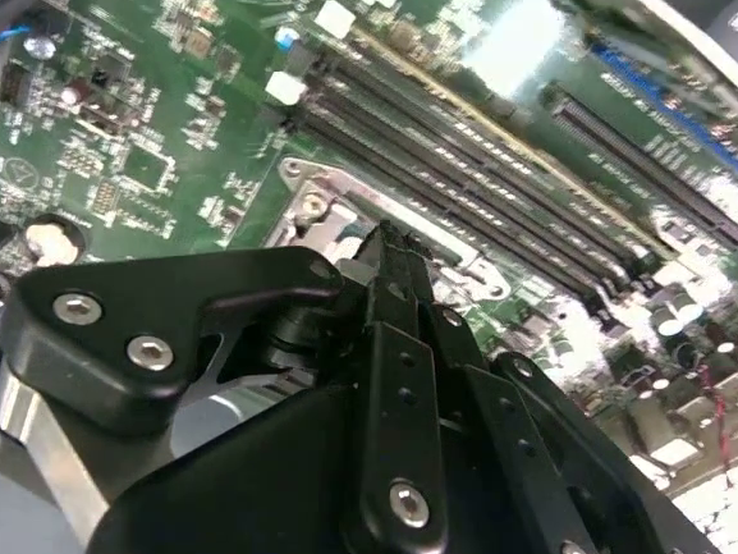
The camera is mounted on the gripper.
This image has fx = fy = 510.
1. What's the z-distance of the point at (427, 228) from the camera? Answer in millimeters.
About 190 mm from the camera.
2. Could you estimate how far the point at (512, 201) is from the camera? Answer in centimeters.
Roughly 18.2 cm from the viewpoint.
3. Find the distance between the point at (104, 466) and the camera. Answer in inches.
The camera is 2.5 in from the point at (104, 466).
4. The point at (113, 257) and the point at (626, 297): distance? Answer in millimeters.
roughly 202 mm
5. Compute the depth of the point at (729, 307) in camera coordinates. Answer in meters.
Roughly 0.207 m from the viewpoint.
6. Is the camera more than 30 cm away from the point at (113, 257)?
Nope.
